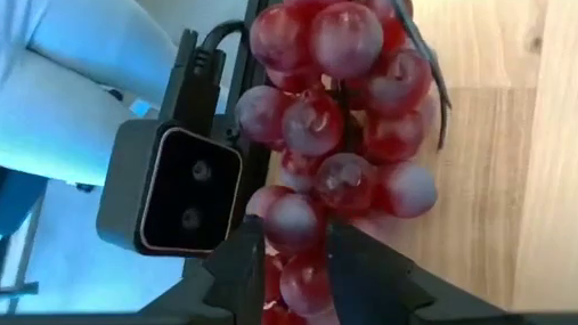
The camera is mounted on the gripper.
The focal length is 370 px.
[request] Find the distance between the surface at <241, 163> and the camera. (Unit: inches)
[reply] 5.8 in.
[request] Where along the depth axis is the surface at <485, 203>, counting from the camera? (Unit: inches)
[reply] 4.7 in.
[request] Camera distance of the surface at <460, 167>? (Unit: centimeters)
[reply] 12.6 cm.
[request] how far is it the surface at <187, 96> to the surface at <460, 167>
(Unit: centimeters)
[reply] 10.0 cm.
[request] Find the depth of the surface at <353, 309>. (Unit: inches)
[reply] 3.1 in.
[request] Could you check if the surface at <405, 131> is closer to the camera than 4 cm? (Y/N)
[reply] N.
